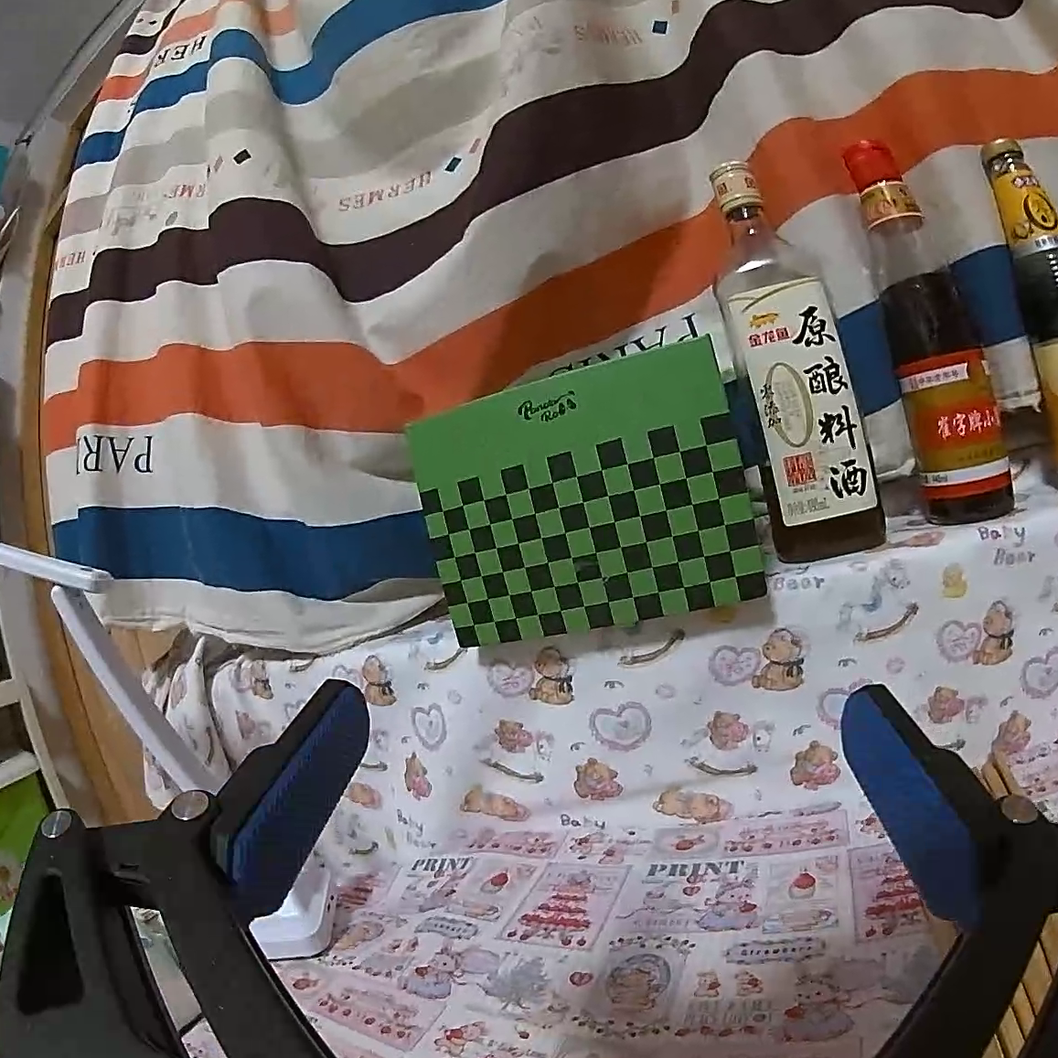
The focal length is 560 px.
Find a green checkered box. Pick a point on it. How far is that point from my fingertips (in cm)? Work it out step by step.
Where the fingertips would meet: at (599, 668), depth ≈ 13.1 cm
Green checkered box: at (581, 500), depth ≈ 28.2 cm
Ahead = object depth - fingertip depth = 28.2 - 13.1 = 15.1 cm
Right of the fingertips ≈ -0.9 cm
Down from the fingertips ≈ -4.6 cm
Total distance = sqrt(ahead^2 + right^2 + down^2) = sqrt(15.1^2 + (-0.9)^2 + (-4.6)^2) = 15.8 cm
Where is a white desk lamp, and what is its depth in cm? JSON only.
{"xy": [301, 929], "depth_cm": 22.0}
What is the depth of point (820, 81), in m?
0.307
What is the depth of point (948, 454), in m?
0.288
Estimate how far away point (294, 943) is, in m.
0.211
